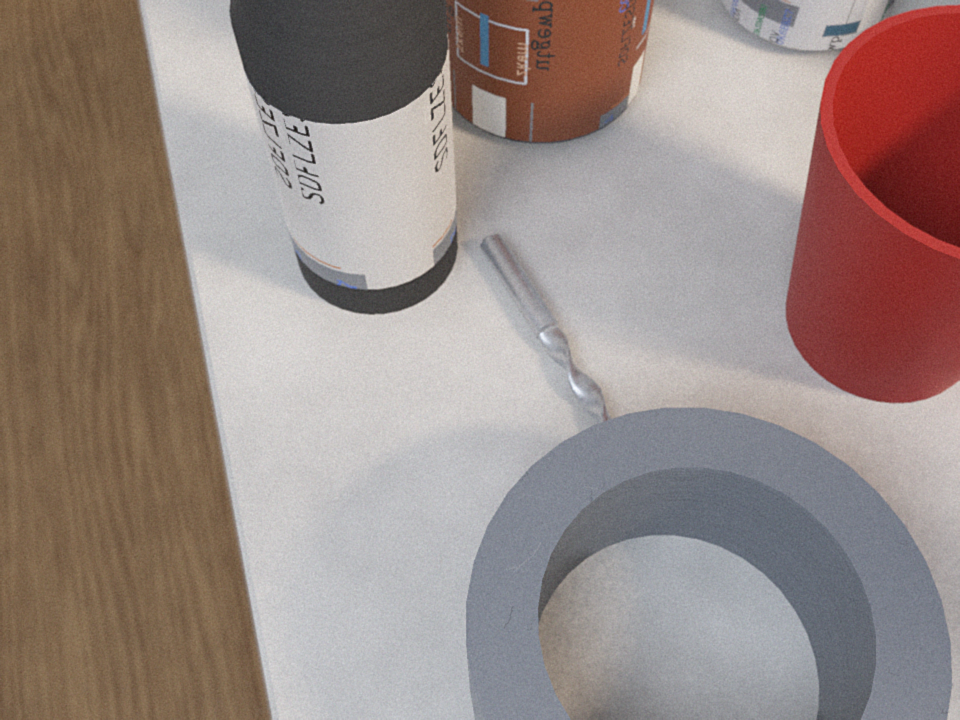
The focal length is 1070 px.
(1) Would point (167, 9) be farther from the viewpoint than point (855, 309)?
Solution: yes
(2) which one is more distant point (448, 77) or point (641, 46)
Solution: point (641, 46)
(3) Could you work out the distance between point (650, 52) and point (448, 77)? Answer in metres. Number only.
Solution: 0.140
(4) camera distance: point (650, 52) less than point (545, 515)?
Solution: no
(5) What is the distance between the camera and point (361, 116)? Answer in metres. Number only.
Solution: 0.260
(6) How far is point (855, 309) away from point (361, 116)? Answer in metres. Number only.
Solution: 0.138
